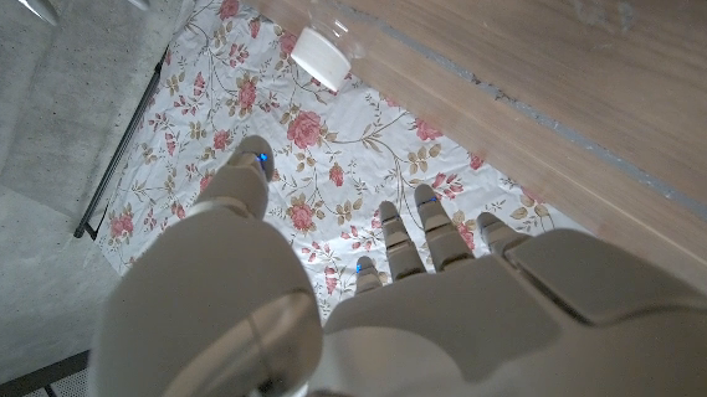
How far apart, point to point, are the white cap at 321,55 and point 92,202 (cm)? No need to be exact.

112 cm.

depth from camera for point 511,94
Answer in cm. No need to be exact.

24 cm.

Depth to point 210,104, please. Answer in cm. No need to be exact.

73 cm.

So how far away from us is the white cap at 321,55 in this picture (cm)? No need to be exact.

17 cm.

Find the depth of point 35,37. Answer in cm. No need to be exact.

64 cm.

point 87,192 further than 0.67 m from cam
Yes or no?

Yes.

